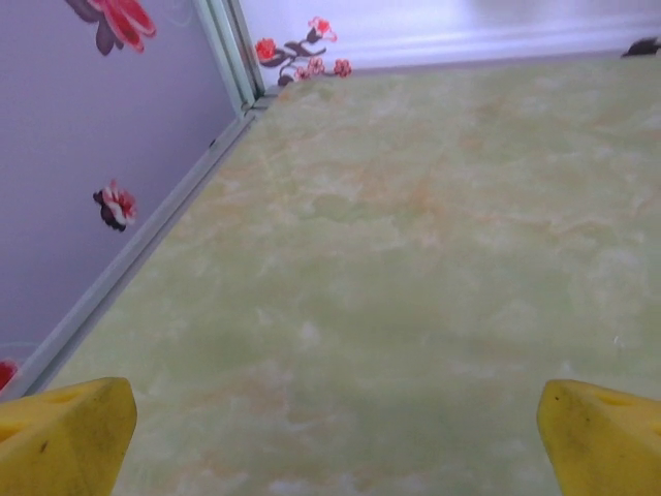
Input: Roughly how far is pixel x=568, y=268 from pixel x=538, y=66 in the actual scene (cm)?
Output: 24.8 cm
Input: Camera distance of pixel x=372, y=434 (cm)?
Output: 16.5 cm
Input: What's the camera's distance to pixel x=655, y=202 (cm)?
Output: 22.3 cm
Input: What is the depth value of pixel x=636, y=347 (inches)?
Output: 6.6 in
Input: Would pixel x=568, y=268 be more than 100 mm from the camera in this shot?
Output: Yes
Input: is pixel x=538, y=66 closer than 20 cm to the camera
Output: No
